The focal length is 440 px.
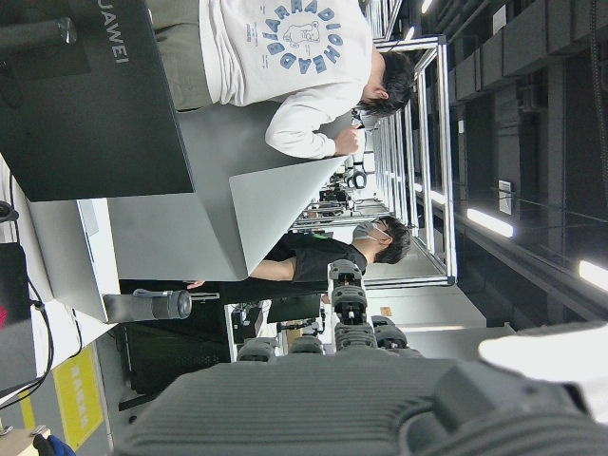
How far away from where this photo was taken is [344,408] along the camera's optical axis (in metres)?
0.084

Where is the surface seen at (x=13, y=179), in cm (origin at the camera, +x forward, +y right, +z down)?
(78.6, -52.2, -9.4)

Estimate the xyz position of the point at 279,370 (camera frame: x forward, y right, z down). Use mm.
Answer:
(98, -6, 31)

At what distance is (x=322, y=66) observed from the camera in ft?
3.765

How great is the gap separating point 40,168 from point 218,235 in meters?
0.782

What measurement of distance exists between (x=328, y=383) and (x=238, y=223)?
135.8 cm

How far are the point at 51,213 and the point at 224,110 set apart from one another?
2.221ft

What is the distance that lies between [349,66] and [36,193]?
804 mm

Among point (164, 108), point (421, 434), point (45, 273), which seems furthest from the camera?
point (45, 273)

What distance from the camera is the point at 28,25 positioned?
55.7 cm

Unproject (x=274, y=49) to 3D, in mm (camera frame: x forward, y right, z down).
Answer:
(1123, -80, -463)

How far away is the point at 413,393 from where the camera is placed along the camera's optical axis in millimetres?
89

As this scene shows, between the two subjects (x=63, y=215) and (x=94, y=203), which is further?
(x=94, y=203)

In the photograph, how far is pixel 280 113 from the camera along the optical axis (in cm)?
118.9

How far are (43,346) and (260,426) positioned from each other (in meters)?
0.919

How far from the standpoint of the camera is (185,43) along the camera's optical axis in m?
1.106

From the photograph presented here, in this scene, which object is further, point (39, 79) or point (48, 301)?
point (48, 301)

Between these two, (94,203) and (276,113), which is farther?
(276,113)

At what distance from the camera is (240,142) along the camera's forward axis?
137.7 centimetres

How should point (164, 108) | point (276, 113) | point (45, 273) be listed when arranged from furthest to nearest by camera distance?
point (276, 113)
point (45, 273)
point (164, 108)

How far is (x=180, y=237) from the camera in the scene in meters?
1.489

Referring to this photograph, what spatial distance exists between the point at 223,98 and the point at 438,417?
3.915ft

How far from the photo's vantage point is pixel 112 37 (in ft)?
1.874
